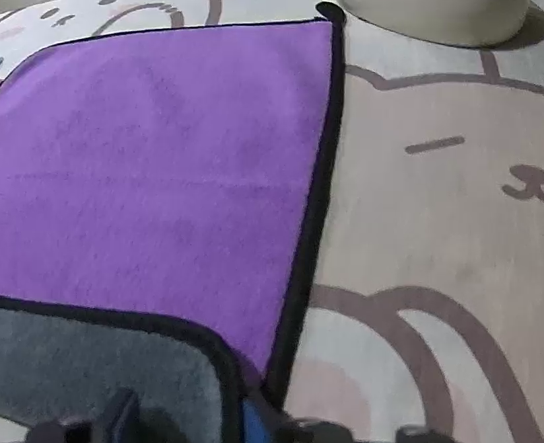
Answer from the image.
**Question:** Figure out whether pixel (191,168) or pixel (412,221) is nearer the camera. Return JSON.
**Answer:** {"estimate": "pixel (412,221)"}

**Question:** Figure out whether pixel (201,238) or pixel (53,191) is nearer the camera. Return JSON.
**Answer:** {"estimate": "pixel (201,238)"}

**Question:** Figure out whether pixel (115,2) or pixel (523,127) is nearer the camera. Return JSON.
**Answer:** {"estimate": "pixel (523,127)"}

